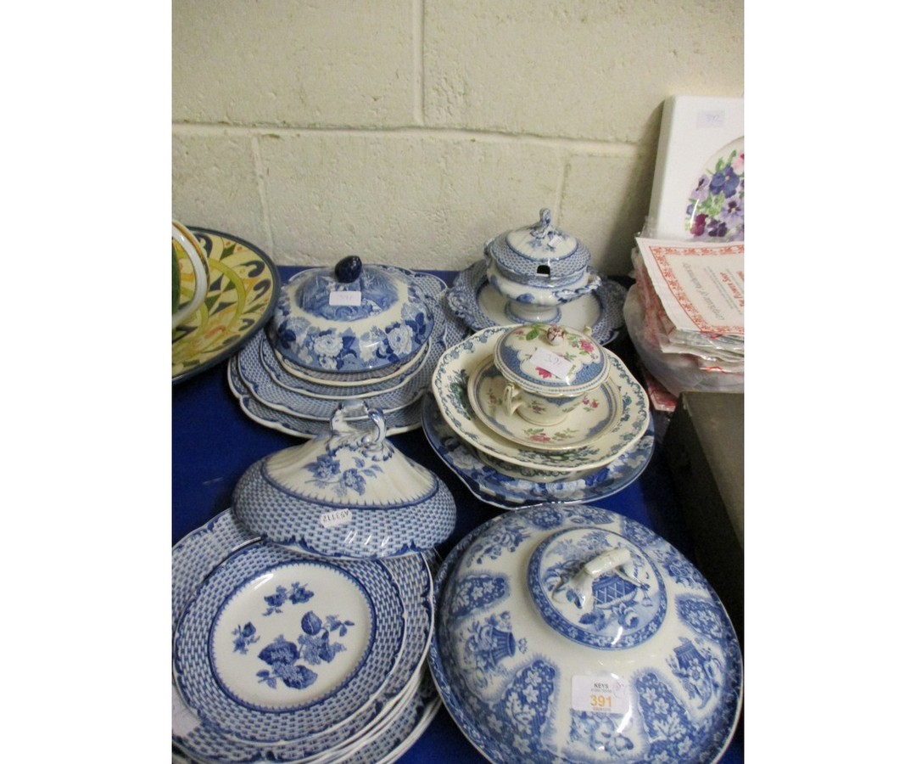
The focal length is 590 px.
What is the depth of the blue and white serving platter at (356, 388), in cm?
93.7
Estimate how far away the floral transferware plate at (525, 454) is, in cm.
82.3
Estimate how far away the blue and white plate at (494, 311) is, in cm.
112.4
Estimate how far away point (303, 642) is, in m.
0.684
